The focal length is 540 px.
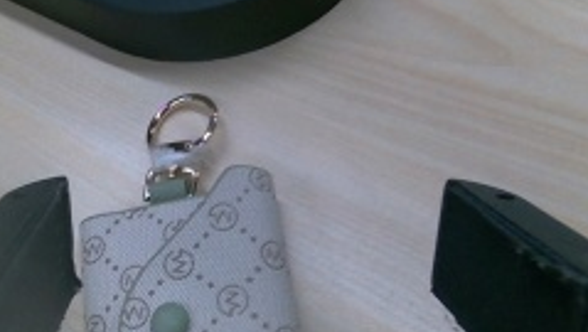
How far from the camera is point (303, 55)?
20.8 cm

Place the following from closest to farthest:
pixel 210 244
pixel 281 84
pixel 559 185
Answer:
pixel 210 244 → pixel 559 185 → pixel 281 84

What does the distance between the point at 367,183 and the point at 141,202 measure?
7.8cm

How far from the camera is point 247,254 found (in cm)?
14.9

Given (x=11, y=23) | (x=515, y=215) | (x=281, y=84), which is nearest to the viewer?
(x=515, y=215)

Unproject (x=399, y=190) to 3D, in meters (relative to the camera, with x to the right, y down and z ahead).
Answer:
(0.034, 0.008, 0.182)

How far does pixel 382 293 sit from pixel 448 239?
0.07 m

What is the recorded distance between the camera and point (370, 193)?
182mm

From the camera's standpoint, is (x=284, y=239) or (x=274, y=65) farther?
(x=274, y=65)

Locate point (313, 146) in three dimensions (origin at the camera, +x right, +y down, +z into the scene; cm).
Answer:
(0.6, -0.7, 19.1)

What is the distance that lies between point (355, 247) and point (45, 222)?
11.2 centimetres

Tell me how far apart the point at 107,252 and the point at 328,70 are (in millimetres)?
104

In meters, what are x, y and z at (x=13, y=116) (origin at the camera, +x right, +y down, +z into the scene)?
(-0.115, -0.020, 0.204)

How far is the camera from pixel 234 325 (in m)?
0.14

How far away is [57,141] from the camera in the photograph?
0.20 m

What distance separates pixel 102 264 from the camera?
154 millimetres

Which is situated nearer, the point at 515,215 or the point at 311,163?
the point at 515,215

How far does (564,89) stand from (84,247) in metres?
0.17

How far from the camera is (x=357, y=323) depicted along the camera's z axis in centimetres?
16.5

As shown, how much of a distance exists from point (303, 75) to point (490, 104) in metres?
0.06

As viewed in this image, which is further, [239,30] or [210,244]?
[239,30]

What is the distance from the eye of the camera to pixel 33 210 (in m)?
0.08

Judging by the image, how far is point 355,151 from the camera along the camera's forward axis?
18.9 cm
